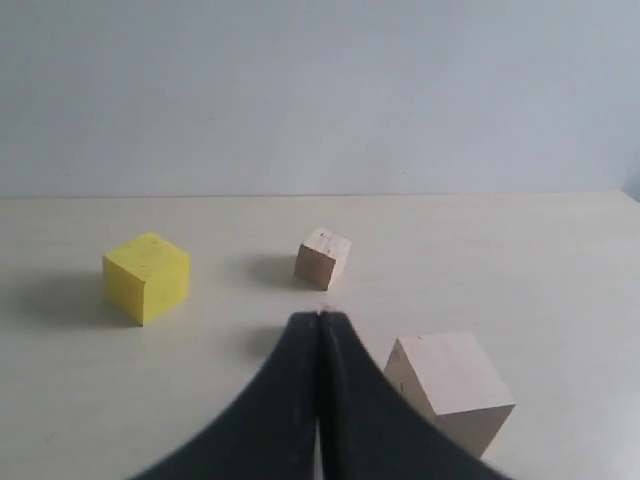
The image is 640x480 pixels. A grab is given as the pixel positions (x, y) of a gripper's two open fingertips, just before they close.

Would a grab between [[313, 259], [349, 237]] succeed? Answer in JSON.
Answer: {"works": false, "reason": "finger_hits_object"}

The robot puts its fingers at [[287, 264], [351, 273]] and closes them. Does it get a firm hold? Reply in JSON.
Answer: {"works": true}

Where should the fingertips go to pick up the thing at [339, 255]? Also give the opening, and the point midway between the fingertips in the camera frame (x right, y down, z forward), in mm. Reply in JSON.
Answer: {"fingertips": [[292, 270], [350, 256]], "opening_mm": 87, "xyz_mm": [6, 57, 613]}

